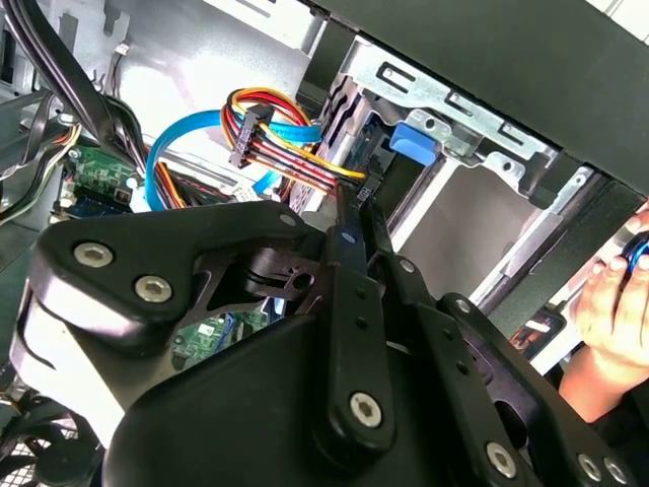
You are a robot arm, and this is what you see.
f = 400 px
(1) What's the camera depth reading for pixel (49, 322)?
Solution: About 7.0 centimeters
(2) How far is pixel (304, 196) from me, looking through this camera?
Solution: About 18.6 centimeters
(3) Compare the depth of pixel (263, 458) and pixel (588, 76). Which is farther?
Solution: Pixel (588, 76)
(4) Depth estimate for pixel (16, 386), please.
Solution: About 35.6 centimeters
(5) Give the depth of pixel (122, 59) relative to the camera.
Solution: About 26.9 centimeters
